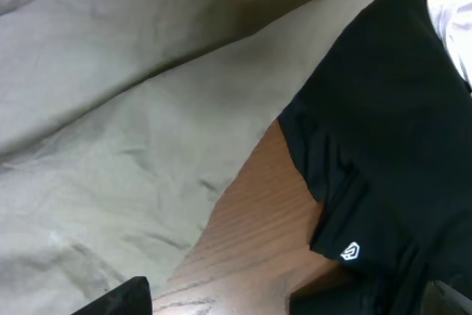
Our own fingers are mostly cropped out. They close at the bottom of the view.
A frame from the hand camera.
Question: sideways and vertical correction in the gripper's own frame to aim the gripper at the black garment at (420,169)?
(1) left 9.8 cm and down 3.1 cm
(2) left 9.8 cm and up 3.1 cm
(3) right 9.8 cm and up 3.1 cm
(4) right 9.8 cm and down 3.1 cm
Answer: 4

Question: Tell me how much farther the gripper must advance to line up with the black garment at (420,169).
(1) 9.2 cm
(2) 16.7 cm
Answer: 2

